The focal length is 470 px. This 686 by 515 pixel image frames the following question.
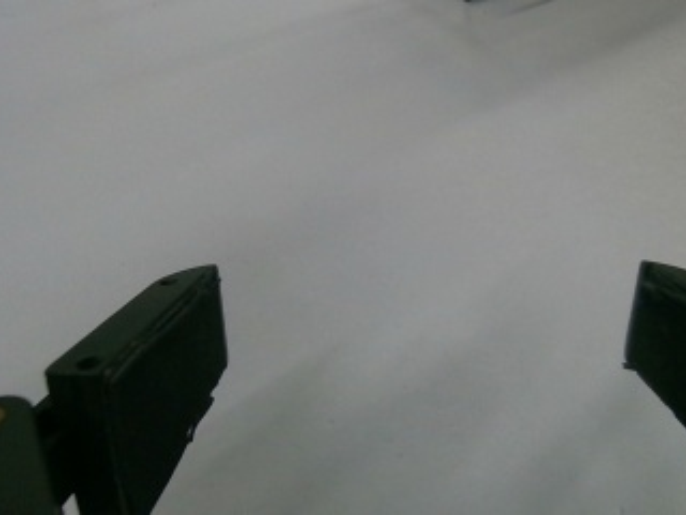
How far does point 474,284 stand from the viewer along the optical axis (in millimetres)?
145

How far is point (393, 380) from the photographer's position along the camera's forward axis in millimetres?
128

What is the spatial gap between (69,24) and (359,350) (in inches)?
9.17

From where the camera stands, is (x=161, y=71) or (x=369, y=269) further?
(x=161, y=71)

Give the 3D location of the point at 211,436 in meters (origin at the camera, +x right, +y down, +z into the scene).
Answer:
(-0.033, 0.046, 0.121)

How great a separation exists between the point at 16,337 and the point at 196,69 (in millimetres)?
138

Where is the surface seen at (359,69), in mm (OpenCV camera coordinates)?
(8, -88, 218)

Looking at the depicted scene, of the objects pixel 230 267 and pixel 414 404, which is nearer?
pixel 414 404

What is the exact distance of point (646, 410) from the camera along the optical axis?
119 mm

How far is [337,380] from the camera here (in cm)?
12.8

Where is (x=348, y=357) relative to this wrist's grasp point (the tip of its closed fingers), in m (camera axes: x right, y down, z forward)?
(-0.016, 0.021, 0.020)

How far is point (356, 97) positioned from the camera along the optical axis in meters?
0.205

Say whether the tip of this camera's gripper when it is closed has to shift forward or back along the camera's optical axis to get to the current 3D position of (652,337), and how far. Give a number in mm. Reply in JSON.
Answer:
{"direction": "back", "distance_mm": 31}

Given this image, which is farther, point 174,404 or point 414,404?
point 414,404

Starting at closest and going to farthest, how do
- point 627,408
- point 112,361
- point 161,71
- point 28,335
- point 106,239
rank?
point 112,361 < point 627,408 < point 28,335 < point 106,239 < point 161,71

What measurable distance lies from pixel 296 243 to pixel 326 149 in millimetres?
48

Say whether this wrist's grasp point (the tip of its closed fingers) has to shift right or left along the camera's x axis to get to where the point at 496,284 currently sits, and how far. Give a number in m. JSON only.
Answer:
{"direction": "right", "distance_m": 0.031}

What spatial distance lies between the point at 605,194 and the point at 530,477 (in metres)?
0.109

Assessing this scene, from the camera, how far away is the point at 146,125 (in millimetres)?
196

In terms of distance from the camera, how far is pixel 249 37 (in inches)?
9.31

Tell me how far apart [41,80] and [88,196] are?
0.084m

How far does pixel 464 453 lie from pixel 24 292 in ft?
0.452

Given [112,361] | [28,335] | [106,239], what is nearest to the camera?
[112,361]

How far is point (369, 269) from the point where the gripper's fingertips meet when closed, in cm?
3.9

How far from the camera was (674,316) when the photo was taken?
0.076 m

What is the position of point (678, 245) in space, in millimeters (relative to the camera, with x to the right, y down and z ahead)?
(116, -4, 151)

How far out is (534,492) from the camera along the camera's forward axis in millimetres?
109
